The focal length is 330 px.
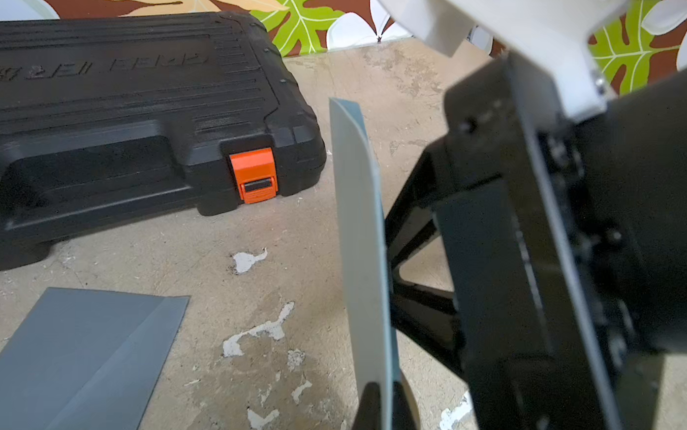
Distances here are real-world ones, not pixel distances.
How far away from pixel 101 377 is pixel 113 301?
0.183 ft

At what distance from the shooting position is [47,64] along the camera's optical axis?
1.171 feet

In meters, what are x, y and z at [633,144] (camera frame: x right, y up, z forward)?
(0.055, 0.013, 0.056)

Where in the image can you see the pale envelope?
[359,251]

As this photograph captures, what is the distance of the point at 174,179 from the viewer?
30.5 cm

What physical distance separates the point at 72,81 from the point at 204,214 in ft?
0.543

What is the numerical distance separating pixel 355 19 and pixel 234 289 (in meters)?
0.516

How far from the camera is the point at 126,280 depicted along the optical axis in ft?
0.994

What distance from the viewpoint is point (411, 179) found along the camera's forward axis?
0.316ft

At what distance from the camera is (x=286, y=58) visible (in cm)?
54.8

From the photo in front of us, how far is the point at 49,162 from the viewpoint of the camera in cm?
29.3

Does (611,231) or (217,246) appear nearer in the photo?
(611,231)

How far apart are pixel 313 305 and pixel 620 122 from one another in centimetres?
26.2

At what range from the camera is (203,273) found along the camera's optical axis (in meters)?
0.309

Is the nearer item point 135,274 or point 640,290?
point 640,290

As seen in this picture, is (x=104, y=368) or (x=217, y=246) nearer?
(x=104, y=368)

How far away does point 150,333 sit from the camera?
27.4 centimetres

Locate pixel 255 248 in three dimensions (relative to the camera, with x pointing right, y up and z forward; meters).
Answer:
(-0.080, -0.029, 0.326)
